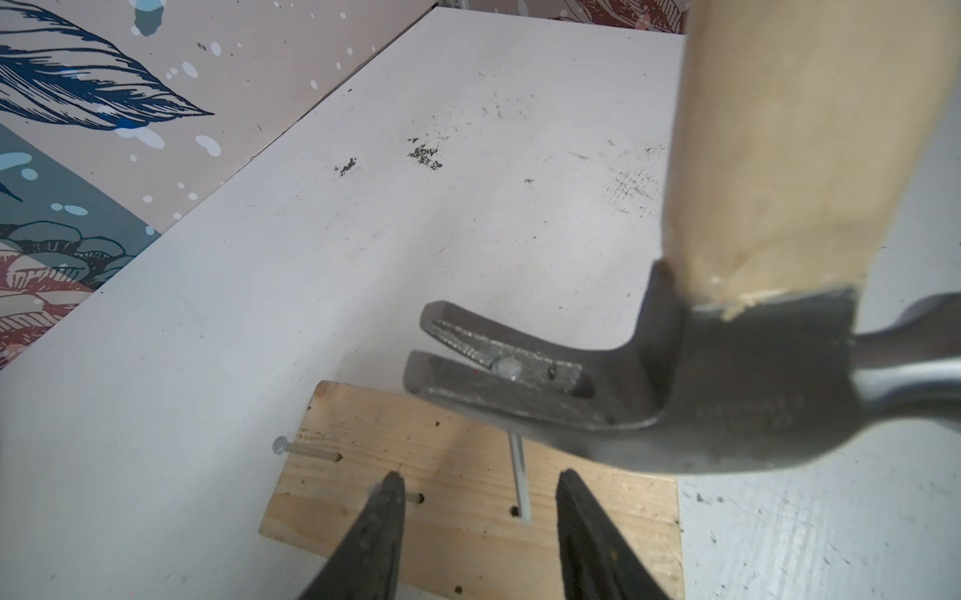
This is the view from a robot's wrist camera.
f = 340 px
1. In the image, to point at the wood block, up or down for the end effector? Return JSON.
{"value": "down"}
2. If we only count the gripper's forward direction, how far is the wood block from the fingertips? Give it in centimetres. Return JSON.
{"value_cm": 2.6}
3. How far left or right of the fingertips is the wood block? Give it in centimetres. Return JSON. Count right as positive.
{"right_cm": -0.3}
